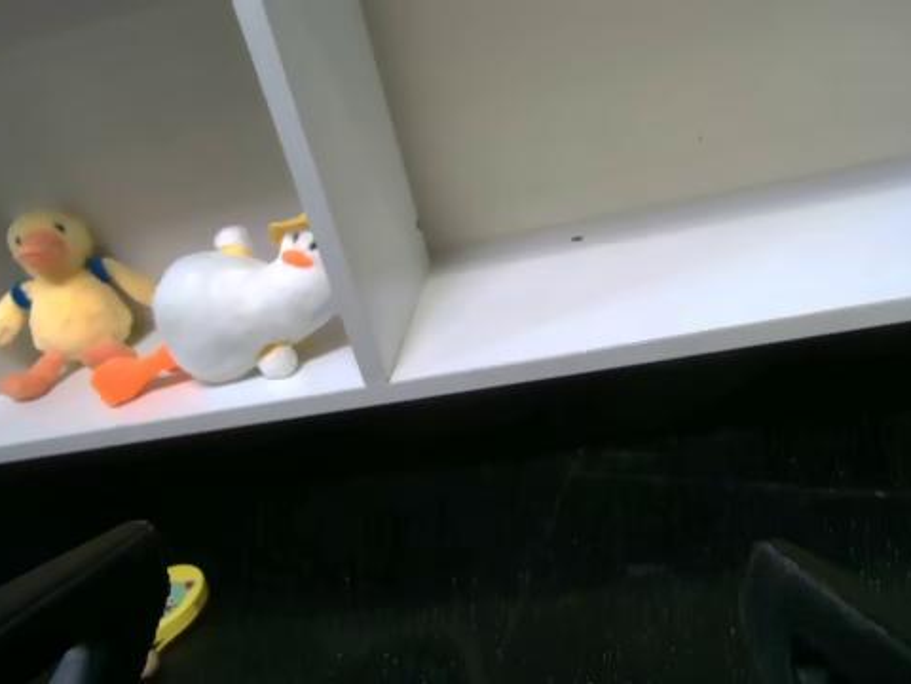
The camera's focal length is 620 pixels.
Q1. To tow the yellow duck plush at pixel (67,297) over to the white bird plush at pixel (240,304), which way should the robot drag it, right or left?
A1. right

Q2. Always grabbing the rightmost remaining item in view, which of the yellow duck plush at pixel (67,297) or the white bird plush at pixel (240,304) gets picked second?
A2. the yellow duck plush

